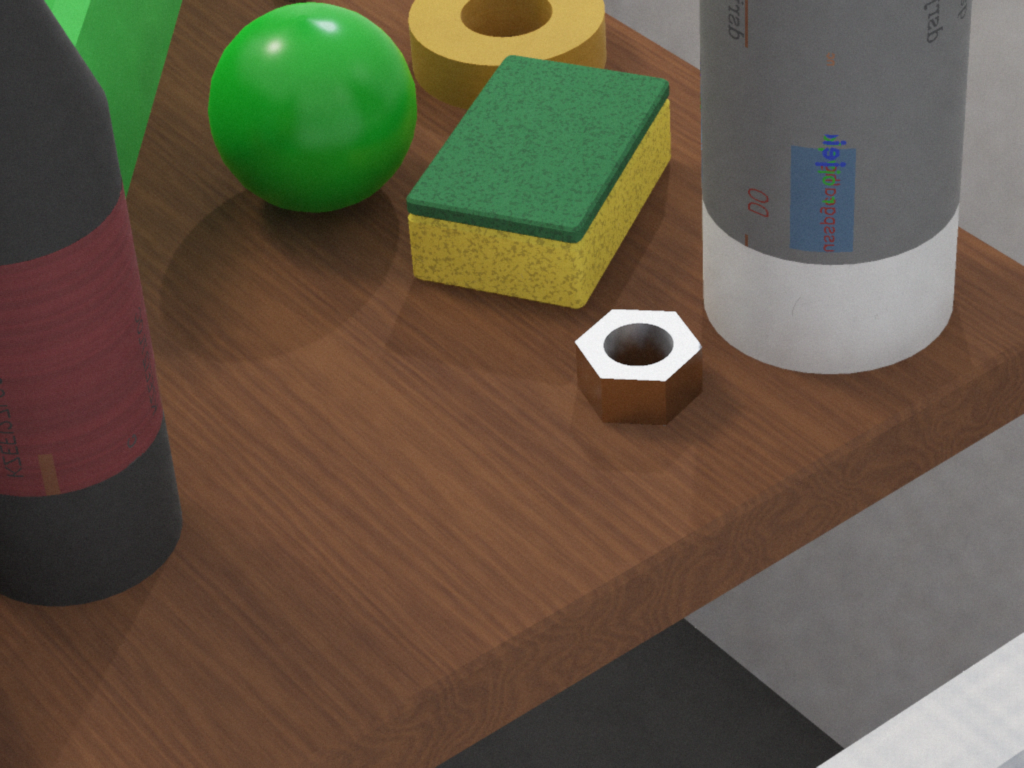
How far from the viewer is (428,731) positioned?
693 mm

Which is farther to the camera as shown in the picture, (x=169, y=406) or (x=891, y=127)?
(x=169, y=406)

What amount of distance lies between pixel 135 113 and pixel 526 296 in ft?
0.538

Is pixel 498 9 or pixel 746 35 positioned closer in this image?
pixel 746 35

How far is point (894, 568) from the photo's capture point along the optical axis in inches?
63.81

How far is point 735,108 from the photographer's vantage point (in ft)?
2.413

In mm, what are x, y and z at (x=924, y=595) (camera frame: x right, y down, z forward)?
(252, 129, 1607)

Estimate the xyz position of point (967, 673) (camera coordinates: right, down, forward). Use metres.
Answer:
(0.081, 0.052, 0.471)

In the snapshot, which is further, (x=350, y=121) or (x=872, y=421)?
(x=350, y=121)

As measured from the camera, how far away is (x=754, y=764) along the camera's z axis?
175.9cm

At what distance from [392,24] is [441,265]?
0.161 meters

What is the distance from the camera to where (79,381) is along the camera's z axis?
67.4cm

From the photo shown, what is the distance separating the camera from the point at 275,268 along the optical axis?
0.834 meters

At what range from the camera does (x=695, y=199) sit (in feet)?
2.790

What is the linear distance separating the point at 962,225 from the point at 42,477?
0.826 meters

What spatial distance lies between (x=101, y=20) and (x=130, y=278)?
18.4 cm

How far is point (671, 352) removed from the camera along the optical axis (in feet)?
2.500
